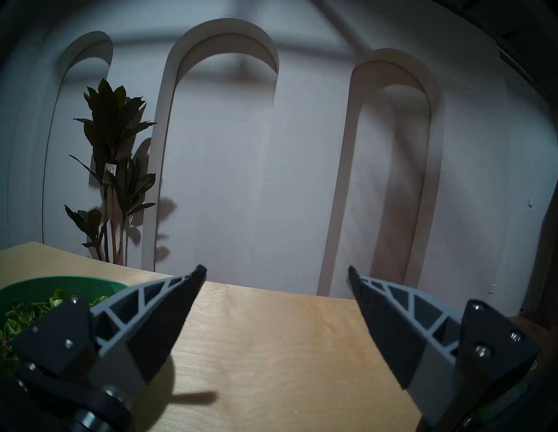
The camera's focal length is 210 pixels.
Checking the point at x=246, y=34 against the point at x=261, y=340, the one with less depth is the point at x=261, y=340.
The camera sees the point at x=216, y=43 at a depth of 1.48 m.
The distance between the lens and the point at x=447, y=162 is 1.42 m.
Measured from the camera, the point at x=110, y=233 is 1.37 m away.
The distance from the camera to the point at x=194, y=46 comes out to 1.47 m.
The z-distance from the camera to the point at x=348, y=161 is 1.61 m.
